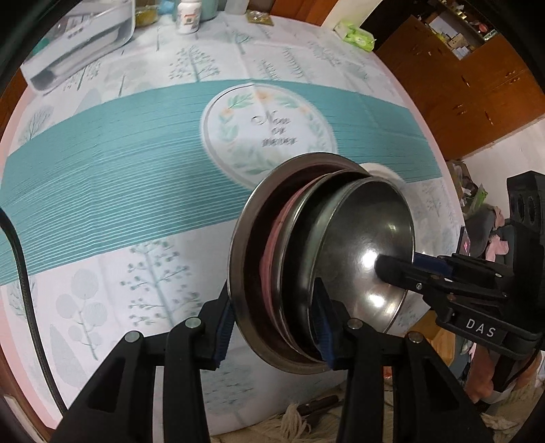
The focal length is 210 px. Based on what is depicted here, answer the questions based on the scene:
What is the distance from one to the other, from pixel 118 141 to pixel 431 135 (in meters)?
0.791

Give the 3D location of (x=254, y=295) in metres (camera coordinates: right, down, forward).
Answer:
(-0.008, 0.033, 0.104)

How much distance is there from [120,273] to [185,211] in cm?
10.0

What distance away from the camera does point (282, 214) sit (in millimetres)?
105

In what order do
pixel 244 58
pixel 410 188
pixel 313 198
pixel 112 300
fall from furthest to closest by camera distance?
pixel 410 188
pixel 244 58
pixel 112 300
pixel 313 198

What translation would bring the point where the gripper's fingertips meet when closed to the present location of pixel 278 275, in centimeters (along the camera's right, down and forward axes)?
(0.3, -1.5, -3.7)

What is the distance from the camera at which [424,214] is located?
354 mm

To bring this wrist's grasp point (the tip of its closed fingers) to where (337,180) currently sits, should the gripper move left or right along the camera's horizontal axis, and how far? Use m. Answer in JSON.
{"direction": "right", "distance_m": 0.037}

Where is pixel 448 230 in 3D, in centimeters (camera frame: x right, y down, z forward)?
(44.4, -0.1, 38.8)

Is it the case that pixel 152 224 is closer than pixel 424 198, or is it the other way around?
pixel 152 224

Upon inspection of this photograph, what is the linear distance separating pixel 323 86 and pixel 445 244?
44.7cm

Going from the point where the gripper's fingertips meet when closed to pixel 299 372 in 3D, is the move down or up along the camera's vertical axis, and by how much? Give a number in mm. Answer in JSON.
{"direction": "down", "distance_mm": 56}

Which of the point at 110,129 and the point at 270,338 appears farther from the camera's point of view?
the point at 110,129

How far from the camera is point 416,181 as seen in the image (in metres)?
0.368

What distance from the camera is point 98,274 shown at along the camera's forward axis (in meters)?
0.167

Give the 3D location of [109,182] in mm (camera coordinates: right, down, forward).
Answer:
(-190, -57, 188)

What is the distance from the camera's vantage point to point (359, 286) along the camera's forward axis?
0.481 ft

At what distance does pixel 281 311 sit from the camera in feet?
0.308

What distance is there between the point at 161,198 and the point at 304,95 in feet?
0.944

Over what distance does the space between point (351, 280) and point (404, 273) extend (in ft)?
0.136

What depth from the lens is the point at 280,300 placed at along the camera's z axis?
0.307ft

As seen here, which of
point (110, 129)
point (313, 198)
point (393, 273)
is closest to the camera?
point (313, 198)

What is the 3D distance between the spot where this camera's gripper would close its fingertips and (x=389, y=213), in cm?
9.8

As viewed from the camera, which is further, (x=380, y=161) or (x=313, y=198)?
(x=380, y=161)

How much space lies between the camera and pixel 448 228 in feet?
1.285

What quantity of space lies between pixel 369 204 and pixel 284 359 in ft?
0.380

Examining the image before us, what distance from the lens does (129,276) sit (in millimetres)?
180
